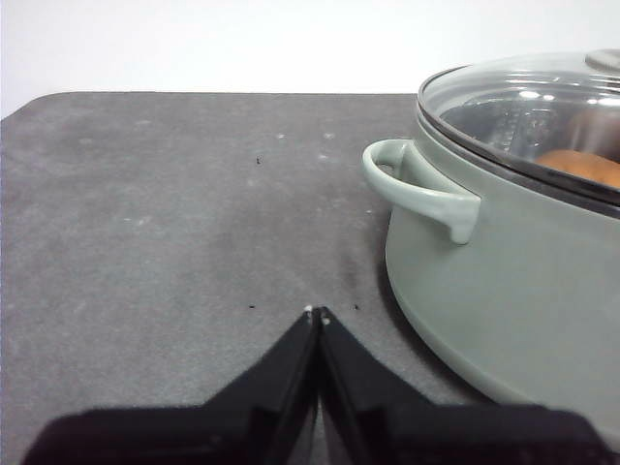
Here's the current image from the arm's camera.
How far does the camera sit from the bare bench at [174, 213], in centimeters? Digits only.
40.8
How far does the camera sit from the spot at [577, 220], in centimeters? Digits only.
16.6
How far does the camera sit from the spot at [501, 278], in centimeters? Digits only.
19.7
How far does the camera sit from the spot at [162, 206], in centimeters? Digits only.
41.8
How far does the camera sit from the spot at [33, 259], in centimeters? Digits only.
34.5
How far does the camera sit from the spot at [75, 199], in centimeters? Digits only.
42.6
